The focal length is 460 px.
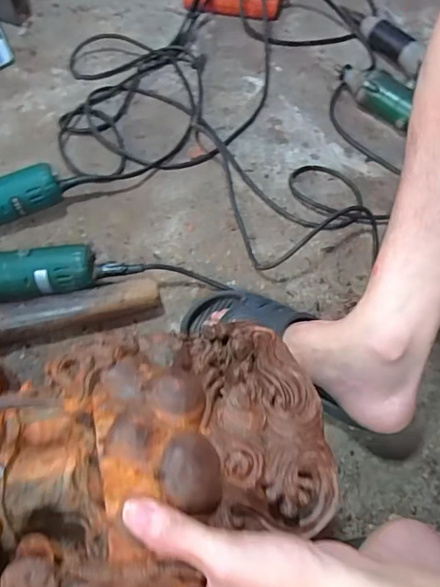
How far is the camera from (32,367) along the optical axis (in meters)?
0.496

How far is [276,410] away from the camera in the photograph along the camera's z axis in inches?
11.80

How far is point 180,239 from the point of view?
0.600 metres

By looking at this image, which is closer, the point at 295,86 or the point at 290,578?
the point at 290,578

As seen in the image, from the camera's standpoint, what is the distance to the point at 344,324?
431 mm

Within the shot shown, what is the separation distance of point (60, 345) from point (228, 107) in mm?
450

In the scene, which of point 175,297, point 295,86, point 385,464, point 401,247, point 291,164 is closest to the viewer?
point 401,247

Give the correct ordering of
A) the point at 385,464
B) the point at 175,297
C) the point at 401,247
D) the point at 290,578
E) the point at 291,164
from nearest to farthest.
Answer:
the point at 290,578 < the point at 401,247 < the point at 385,464 < the point at 175,297 < the point at 291,164

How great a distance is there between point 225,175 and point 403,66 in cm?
36.9

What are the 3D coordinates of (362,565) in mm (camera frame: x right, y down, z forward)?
(78, 151, 256)

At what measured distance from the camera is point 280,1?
2.709 ft

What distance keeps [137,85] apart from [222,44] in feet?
0.591

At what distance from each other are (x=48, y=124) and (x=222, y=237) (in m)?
0.319

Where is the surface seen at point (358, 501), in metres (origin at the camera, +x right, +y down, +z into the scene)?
(0.137, 0.208, 0.463)

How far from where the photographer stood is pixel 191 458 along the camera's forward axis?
0.271 metres

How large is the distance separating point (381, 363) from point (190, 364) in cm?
18.1

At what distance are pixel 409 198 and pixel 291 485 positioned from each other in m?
0.252

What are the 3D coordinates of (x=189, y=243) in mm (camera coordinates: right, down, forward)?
(-40, -65, 596)

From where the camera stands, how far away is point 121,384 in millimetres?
303

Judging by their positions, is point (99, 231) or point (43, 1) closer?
point (99, 231)

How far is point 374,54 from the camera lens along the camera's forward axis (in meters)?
0.797

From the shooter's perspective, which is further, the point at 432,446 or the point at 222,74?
the point at 222,74

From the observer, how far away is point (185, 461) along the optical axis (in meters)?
0.268
